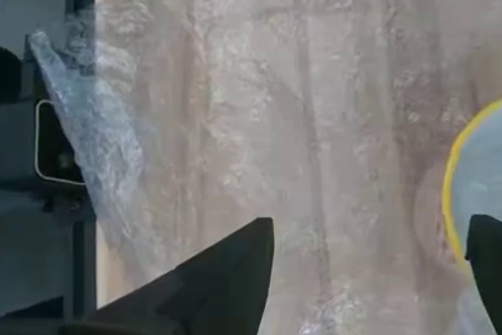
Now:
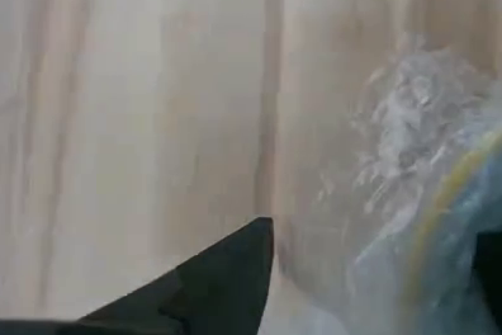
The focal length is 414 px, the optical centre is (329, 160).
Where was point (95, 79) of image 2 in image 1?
[216, 178]
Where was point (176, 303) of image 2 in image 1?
on the gripper
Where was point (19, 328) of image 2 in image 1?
on the gripper
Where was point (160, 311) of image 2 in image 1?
on the gripper
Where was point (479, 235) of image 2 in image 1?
on the gripper
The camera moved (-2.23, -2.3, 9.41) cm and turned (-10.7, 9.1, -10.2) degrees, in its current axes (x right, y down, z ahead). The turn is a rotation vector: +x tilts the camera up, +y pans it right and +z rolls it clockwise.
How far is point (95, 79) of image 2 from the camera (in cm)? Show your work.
Match in image 1: (216, 178)
Lens distortion: small
Corrected for the turn = (216, 178) rotated by (10.7, -9.1, 10.2) degrees = (145, 71)
Shift in x = 145 - 95 = 50 px
Pixels from centre = 145 - 329 = -184 px
Depth = (focal length * move right - pixels from centre * move ahead) / shift = (414 * (-2.23) - (-184) * 9.41) / 50 = (-923.22 - (-1731.44)) / 50 = 808.22 / 50 = 16.2 cm
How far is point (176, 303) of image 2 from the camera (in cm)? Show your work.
Match in image 1: it moves with the camera, so can't triangulate
Estimated depth ≈ 6.1 cm
